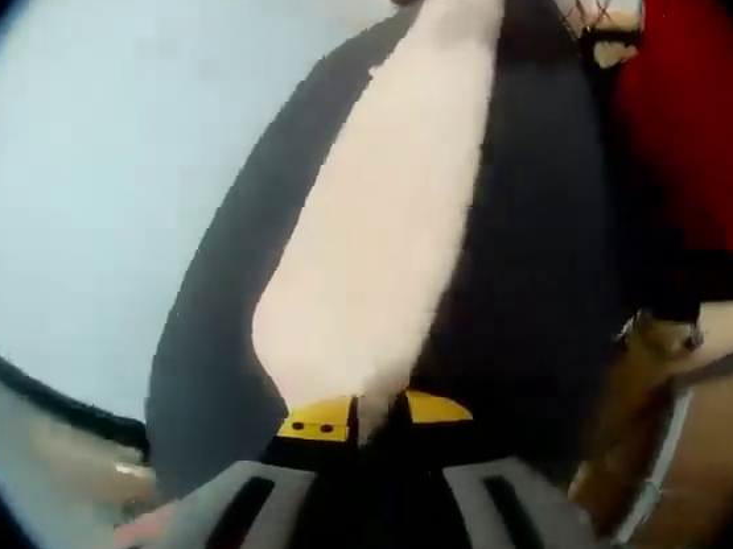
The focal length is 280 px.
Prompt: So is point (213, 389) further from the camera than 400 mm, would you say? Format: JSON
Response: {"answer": false}

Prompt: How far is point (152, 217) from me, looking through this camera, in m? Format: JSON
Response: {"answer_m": 0.486}

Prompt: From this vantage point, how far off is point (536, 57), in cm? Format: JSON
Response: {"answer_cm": 15.2}

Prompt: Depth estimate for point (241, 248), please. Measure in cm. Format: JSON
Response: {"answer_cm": 34.5}

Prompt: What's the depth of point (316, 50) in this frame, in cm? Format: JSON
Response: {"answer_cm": 70.1}

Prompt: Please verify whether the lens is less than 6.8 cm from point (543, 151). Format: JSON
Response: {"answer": false}

